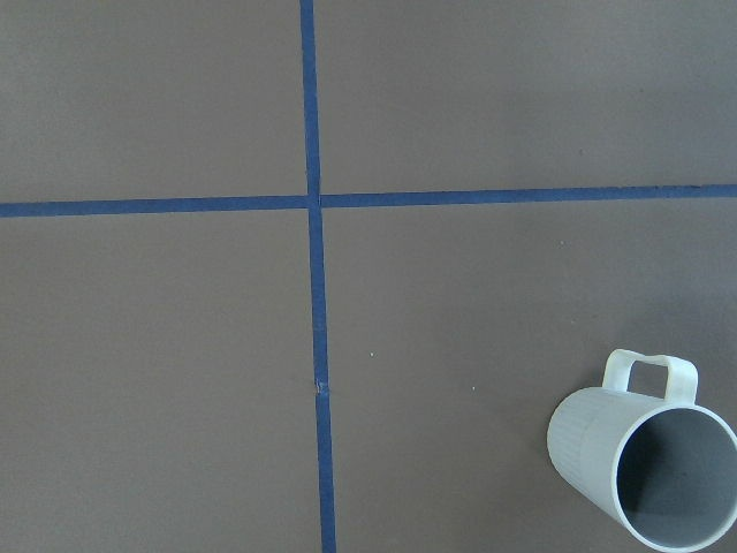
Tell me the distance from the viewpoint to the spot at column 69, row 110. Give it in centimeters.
The spot at column 69, row 110 lies at roughly 37.7cm from the camera.

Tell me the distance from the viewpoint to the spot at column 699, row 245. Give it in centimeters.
The spot at column 699, row 245 lies at roughly 41.3cm from the camera.

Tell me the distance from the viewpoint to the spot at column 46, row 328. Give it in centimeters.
The spot at column 46, row 328 lies at roughly 36.7cm from the camera.

